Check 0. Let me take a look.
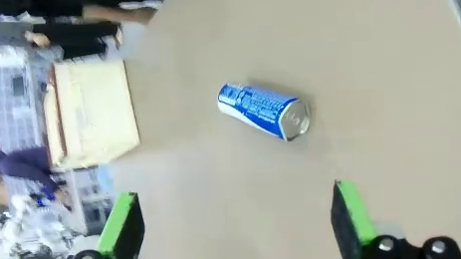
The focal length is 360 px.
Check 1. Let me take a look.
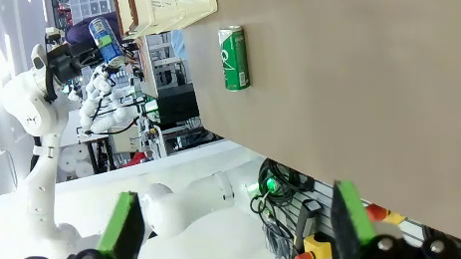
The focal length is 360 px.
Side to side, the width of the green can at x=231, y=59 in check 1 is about 51 millimeters.
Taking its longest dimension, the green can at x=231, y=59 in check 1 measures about 131 millimeters.
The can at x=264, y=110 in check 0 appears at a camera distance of 410 millimeters.
